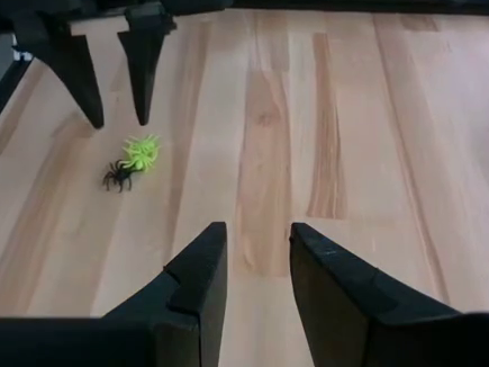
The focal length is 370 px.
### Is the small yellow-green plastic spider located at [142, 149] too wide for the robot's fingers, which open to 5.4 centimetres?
no

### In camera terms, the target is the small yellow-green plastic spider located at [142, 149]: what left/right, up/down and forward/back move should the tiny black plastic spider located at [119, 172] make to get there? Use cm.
right: 1.5 centimetres; up: 2.1 centimetres; forward: 1.3 centimetres

